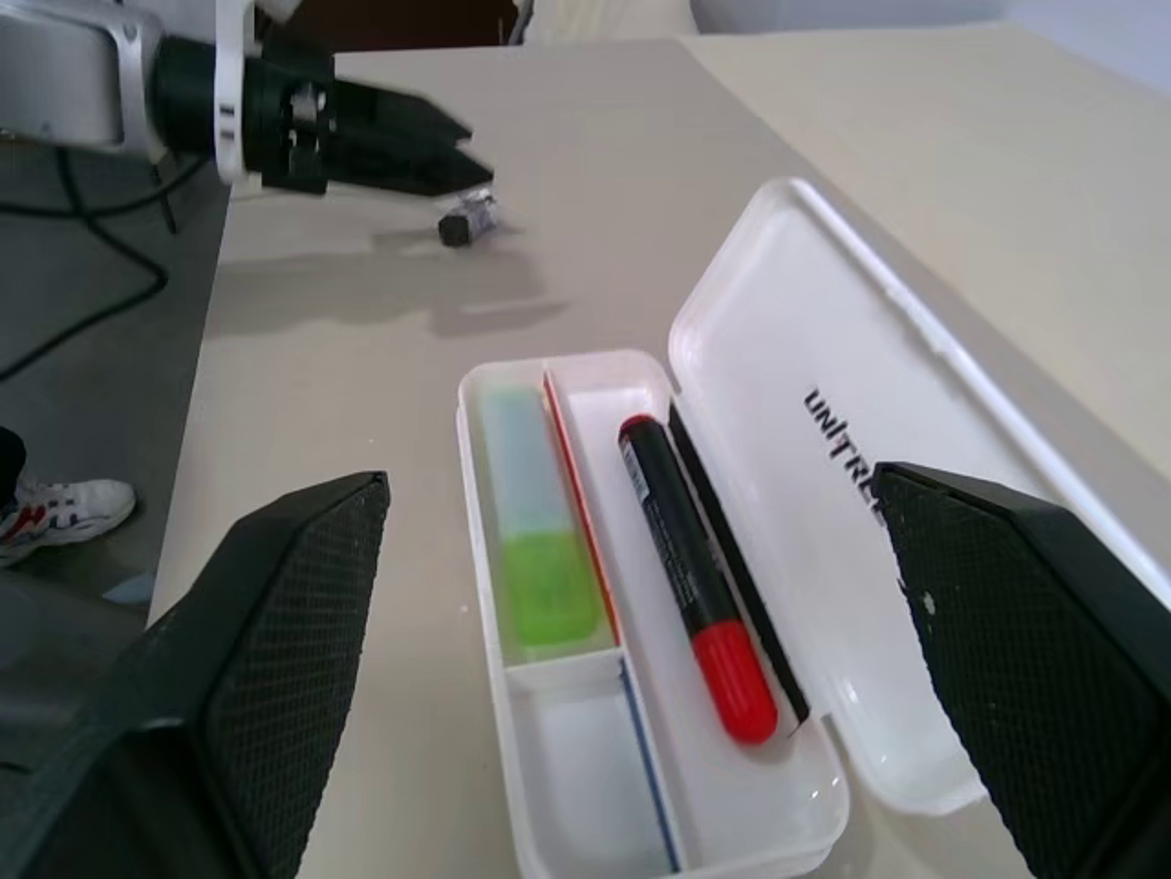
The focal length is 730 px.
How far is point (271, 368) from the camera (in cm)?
33.1
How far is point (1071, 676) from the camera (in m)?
0.064
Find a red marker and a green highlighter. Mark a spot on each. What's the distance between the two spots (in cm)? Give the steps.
Red marker: at (690, 574), depth ≈ 23.2 cm
Green highlighter: at (542, 555), depth ≈ 23.9 cm
Gap across the image ≈ 4.8 cm
Depth gap = 23.9 - 23.2 = 0.7 cm
Distance = √(gap across the image² + depth gap²) = √(4.8² + 0.7²) = 4.9 cm
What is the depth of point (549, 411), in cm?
29.7
